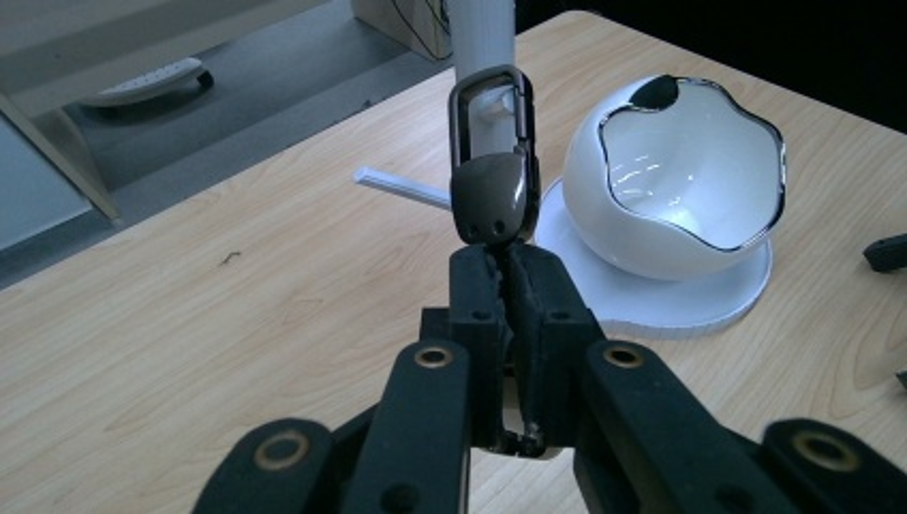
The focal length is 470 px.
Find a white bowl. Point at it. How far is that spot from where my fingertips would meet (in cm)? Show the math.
Where the fingertips would meet: pixel (493, 288), depth: about 11.4 cm
White bowl: pixel (674, 165), depth: about 33.8 cm
Forward = object depth - fingertip depth = 33.8 - 11.4 = 22.4 cm
Right of the fingertips: about 15.2 cm
Down from the fingertips: about -7.4 cm
Total distance = sqrt(forward^2 + right^2 + down^2) = sqrt(22.4^2 + 15.2^2 + (-7.4)^2) = 28.1 cm
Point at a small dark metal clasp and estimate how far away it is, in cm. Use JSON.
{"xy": [501, 228], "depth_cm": 12.0}
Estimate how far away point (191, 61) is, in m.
1.648
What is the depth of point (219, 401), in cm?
30.3
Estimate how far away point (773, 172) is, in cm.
28.9
